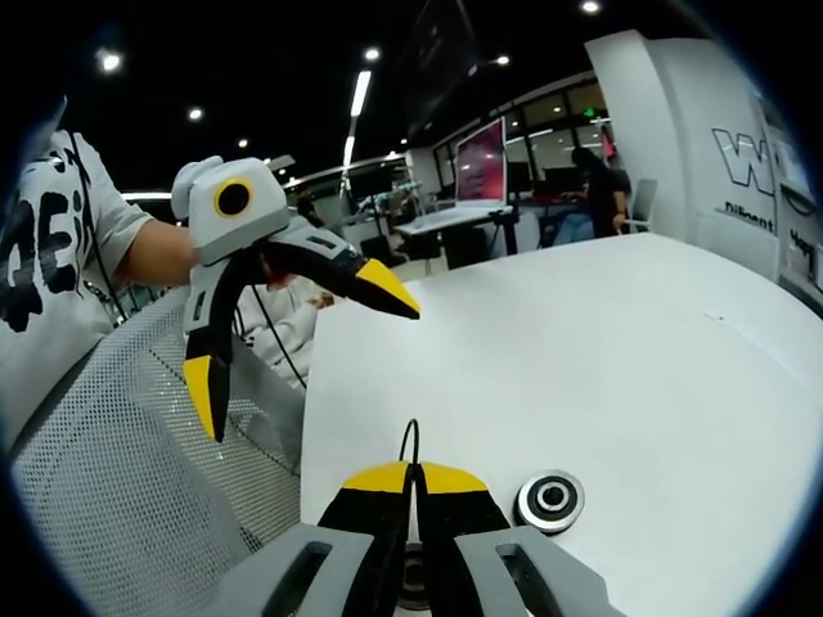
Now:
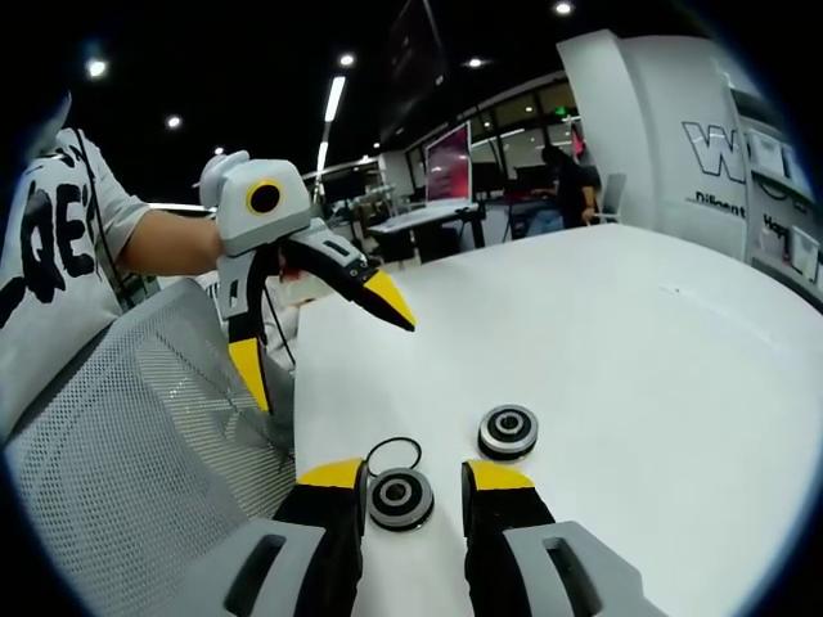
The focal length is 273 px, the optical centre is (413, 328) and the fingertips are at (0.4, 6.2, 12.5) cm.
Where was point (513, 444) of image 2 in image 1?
[556, 522]
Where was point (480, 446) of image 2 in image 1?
[517, 520]
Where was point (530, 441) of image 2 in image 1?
[575, 516]
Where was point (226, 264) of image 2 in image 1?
[201, 273]
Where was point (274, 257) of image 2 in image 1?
[257, 264]
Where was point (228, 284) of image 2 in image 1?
[196, 296]
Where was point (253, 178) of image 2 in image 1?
[221, 179]
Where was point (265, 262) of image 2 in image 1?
[241, 271]
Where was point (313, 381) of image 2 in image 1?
[323, 393]
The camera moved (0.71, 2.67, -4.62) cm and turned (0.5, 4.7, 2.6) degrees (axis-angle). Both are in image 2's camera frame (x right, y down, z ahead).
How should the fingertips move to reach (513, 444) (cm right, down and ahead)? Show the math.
In image 1: (556, 522)
Lens distortion: too large to triangulate
Depth by eye ≈ 15.8 cm
Right of the camera ≈ 6.5 cm
Down from the camera ≈ 7.6 cm
Offset = (right, down, depth) - fingertips = (6.5, 7.6, 15.8) - (0.4, 6.2, 12.5) = (6.1, 1.4, 3.3) cm
Between the fingers? no
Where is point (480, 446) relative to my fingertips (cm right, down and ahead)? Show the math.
In image 1: (517, 520)
Lens distortion: too large to triangulate
Depth by eye ≈ 17.6 cm
Right of the camera ≈ 4.7 cm
Down from the camera ≈ 8.4 cm
Offset = (right, down, depth) - fingertips = (4.7, 8.4, 17.6) - (0.4, 6.2, 12.5) = (4.3, 2.2, 5.1) cm
Between the fingers? no
